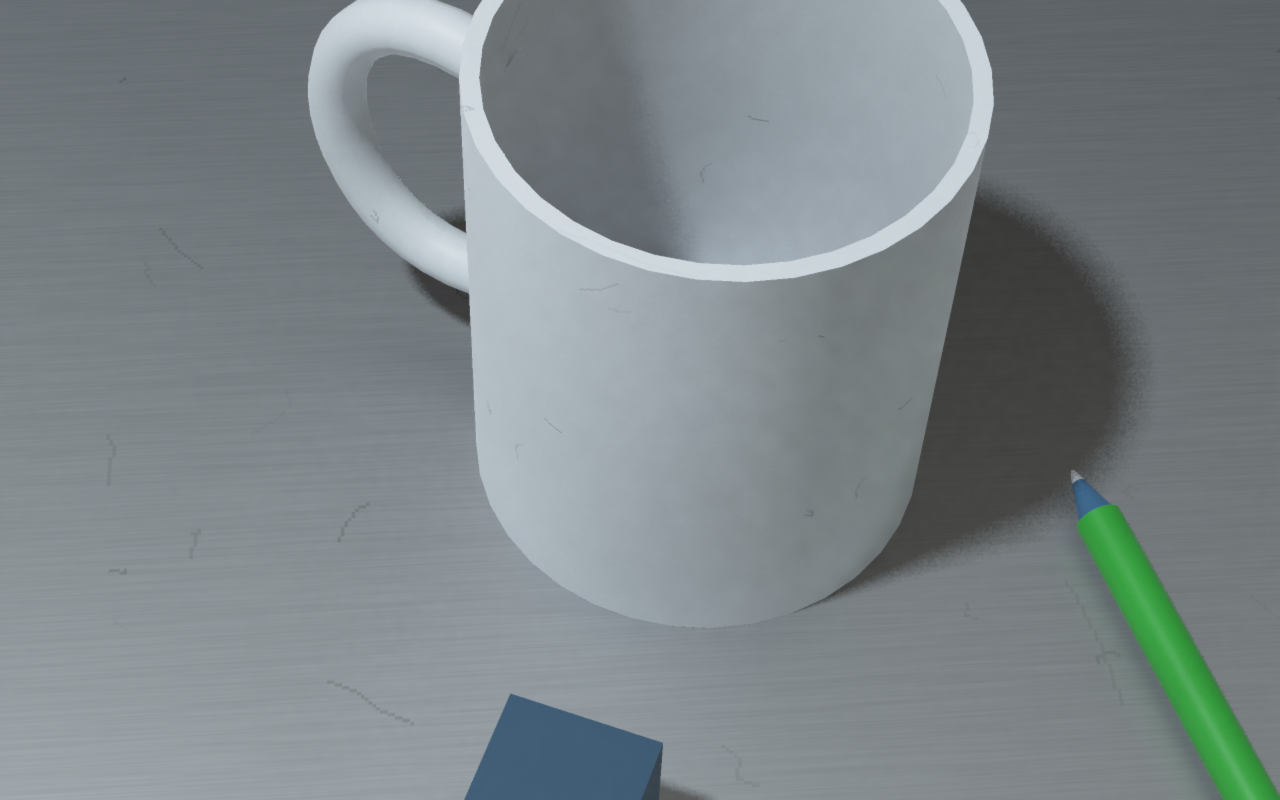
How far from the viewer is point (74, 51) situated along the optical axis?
0.49m

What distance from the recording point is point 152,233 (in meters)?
0.46

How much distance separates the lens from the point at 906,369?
0.38 meters

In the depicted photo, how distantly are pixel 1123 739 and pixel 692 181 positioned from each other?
12.5 centimetres

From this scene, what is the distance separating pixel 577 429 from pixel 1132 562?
0.10m

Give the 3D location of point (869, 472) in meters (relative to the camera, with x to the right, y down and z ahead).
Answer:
(0.038, 0.012, 0.394)

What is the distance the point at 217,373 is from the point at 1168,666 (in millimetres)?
178

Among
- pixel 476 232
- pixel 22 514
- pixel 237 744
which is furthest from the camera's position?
pixel 22 514

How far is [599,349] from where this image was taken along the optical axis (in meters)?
0.36

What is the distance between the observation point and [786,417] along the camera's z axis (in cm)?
36.7

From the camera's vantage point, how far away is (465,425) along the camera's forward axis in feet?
1.44

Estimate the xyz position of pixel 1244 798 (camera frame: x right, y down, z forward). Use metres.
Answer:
(0.098, 0.065, 0.390)

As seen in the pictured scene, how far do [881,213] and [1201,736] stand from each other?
10.4 cm

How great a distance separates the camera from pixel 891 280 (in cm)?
35.1

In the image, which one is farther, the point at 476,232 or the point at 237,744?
the point at 237,744

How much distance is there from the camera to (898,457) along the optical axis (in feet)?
1.31

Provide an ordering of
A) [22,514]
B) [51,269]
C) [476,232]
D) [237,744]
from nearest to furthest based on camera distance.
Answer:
[476,232] → [237,744] → [22,514] → [51,269]

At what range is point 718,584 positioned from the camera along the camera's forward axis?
0.40 meters

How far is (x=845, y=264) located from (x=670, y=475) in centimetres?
5.5

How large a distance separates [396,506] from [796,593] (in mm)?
73

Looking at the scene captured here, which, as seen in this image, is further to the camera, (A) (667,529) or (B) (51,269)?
(B) (51,269)

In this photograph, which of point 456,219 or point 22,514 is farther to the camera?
point 456,219

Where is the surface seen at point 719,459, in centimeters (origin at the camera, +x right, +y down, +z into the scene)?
(1.2, 0.9, 37.4)
